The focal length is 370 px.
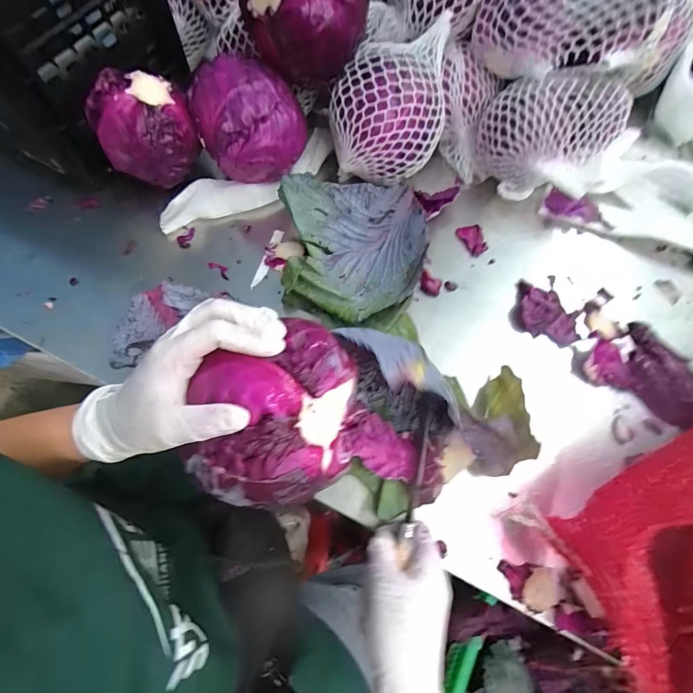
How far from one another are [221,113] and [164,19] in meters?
0.24

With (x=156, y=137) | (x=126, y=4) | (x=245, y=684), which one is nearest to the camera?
(x=245, y=684)

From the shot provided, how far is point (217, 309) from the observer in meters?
0.25

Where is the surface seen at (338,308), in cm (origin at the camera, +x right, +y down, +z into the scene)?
(-0.9, -4.1, 39.8)

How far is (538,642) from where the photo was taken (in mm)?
847

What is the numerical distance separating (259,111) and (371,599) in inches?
17.90

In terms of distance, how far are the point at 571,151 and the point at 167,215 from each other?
496 millimetres

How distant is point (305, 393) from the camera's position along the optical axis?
24.3cm

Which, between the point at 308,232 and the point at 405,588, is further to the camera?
the point at 308,232

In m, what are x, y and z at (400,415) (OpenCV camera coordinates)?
(0.054, 0.068, 0.371)

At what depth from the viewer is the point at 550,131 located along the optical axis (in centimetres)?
42.2

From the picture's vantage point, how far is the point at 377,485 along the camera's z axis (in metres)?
0.34

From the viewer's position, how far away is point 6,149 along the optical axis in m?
0.53

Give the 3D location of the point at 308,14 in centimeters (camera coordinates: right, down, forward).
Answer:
(-3.5, -30.6, 34.4)

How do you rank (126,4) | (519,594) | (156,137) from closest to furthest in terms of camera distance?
1. (519,594)
2. (156,137)
3. (126,4)

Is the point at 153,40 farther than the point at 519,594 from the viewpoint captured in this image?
Yes

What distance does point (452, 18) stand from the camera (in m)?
0.43

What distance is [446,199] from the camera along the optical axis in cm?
46.4

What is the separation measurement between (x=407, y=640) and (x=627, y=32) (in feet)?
1.99

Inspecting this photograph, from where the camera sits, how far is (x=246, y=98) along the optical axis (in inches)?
15.05

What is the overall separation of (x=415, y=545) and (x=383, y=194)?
361 mm

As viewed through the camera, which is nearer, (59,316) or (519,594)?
(519,594)

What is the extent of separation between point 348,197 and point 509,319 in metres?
0.23
